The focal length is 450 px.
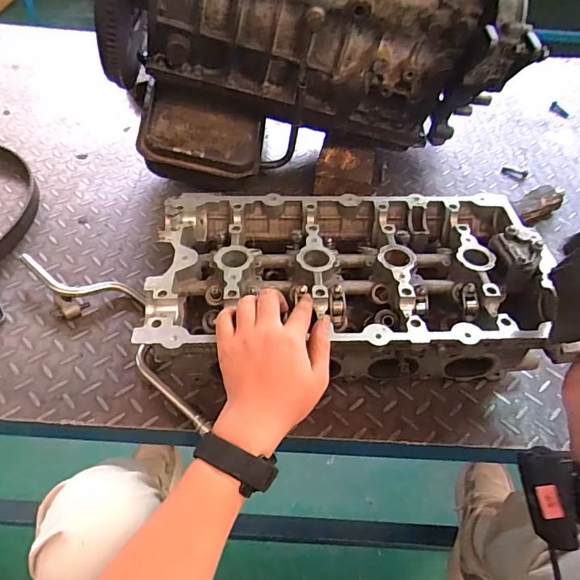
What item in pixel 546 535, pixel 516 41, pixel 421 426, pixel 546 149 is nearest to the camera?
pixel 546 535

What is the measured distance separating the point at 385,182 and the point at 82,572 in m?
0.705

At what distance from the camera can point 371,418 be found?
523 millimetres

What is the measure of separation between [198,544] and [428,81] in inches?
26.88

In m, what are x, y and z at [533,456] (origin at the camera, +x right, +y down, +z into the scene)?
(0.184, 0.126, 0.339)

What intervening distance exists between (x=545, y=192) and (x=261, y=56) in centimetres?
49.8

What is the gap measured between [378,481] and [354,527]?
9.38 inches

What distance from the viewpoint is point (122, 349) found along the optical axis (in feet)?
1.870

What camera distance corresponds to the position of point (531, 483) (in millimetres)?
340

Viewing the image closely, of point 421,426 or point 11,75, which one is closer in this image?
point 421,426

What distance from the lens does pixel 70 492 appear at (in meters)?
0.406

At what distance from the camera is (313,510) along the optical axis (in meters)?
1.002

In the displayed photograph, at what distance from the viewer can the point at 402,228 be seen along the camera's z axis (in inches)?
22.78

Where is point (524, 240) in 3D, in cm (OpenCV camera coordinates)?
(26.5, -5.6, 51.5)

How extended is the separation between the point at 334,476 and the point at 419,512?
0.201 meters

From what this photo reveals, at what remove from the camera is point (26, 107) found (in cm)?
90.2

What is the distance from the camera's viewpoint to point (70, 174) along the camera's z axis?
0.790 metres

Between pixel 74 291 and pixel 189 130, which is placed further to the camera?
pixel 189 130

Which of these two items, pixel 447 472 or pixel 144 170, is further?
pixel 447 472

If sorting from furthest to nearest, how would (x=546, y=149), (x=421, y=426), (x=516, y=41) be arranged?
(x=546, y=149)
(x=516, y=41)
(x=421, y=426)

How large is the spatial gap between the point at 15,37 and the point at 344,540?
1.288 m

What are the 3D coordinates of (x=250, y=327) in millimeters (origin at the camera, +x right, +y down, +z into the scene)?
(-37, 35, 415)

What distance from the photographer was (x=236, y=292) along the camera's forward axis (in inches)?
18.74
